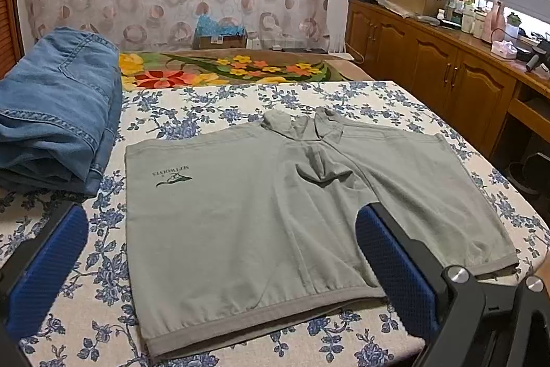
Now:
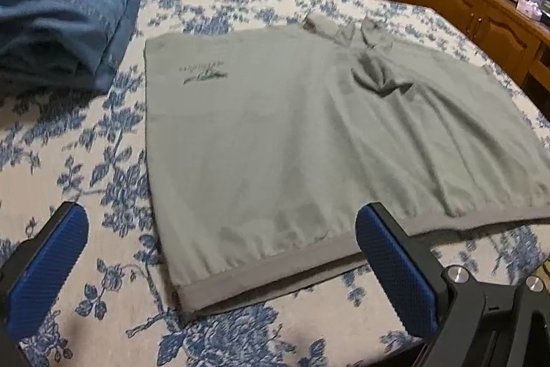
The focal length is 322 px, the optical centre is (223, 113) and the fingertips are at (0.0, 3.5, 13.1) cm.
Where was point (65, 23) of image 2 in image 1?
[59, 144]
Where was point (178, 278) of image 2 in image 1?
[147, 334]
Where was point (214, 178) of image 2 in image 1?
[177, 264]
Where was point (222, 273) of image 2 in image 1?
[178, 331]
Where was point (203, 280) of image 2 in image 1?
[164, 335]
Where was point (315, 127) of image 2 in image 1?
[259, 221]
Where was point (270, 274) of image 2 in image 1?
[212, 332]
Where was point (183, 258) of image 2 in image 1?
[151, 321]
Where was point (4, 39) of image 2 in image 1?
[11, 153]
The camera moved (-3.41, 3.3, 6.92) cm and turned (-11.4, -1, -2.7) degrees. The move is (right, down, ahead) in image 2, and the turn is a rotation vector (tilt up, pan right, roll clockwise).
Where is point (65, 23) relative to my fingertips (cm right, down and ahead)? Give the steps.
Match in image 1: (59, 144)
Lens distortion: too large to triangulate
Estimated depth ≈ 21.0 cm
Right of the camera ≈ -11.7 cm
Down from the camera ≈ -6.6 cm
Offset = (right, down, depth) - fingertips = (-11.7, -6.6, 21.0) - (0.0, 3.5, 13.1) = (-11.7, -10.1, 7.9) cm
Between the fingers? no
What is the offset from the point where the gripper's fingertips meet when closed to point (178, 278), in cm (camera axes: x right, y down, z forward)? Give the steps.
Match in image 1: (147, 334)
Lens distortion: too large to triangulate
Estimated depth ≈ 13.7 cm
Right of the camera ≈ -2.1 cm
Down from the camera ≈ 7.8 cm
Offset = (right, down, depth) - fingertips = (-2.1, 7.8, 13.7) - (0.0, 3.5, 13.1) = (-2.1, 4.3, 0.6) cm
Between the fingers? no
